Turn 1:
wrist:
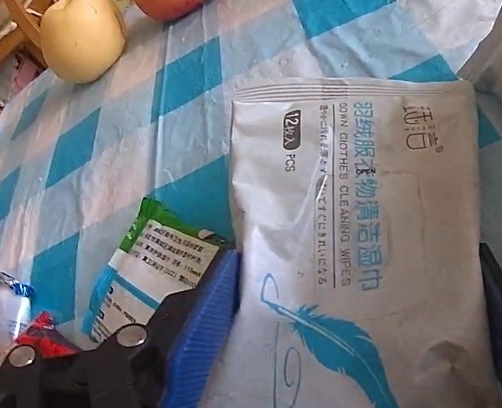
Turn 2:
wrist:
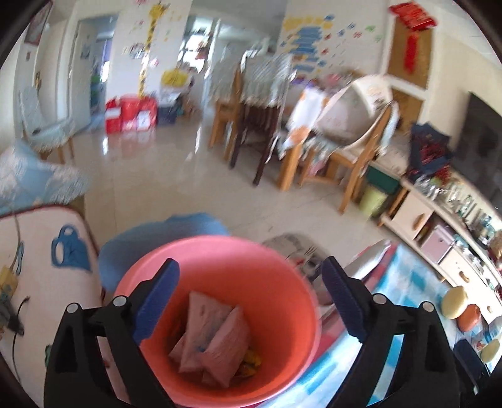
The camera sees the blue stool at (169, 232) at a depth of 11.5 inches.
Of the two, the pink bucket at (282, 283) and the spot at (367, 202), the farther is the spot at (367, 202).
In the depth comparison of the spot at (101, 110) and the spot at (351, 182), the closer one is the spot at (351, 182).
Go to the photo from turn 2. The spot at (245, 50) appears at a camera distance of 142.4 inches.
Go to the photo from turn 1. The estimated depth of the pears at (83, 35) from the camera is 11.9 inches.
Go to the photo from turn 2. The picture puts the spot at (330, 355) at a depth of 7.0 inches.
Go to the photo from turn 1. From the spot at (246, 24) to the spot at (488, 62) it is 6.9 inches.
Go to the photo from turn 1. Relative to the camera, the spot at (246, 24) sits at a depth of 10.3 inches.
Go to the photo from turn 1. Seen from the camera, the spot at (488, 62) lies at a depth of 5.3 inches.
